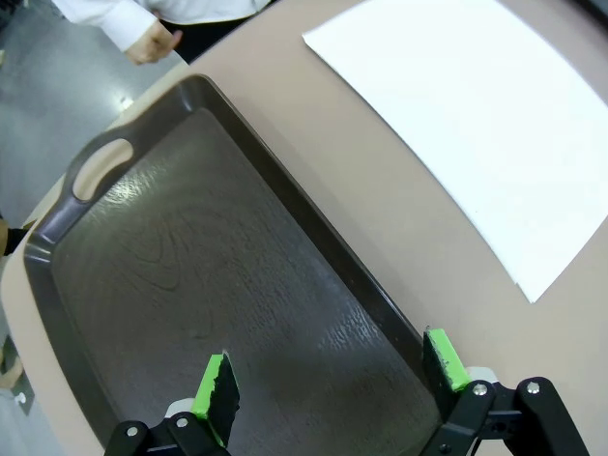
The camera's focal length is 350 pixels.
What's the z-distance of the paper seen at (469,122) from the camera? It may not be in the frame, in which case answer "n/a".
Roughly 265 mm
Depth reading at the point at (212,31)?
Roughly 521 mm
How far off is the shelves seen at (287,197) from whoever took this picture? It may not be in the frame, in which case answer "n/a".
n/a
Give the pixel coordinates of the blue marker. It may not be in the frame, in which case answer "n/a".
n/a
